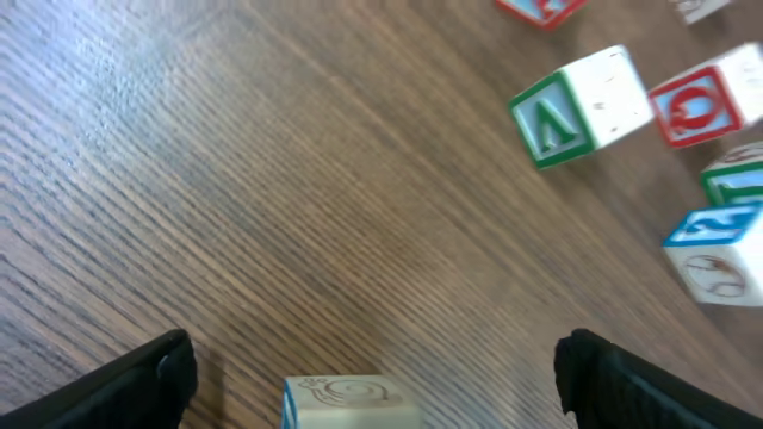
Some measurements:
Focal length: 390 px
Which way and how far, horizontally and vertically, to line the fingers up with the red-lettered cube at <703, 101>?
Slide 136 millimetres right and 44 millimetres up.

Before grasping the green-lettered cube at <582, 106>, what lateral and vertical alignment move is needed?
You'd go 66 millimetres right and 49 millimetres up.

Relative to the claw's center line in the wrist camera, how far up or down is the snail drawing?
Should be 9 millimetres down.

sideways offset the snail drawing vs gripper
Close to 6 millimetres left.

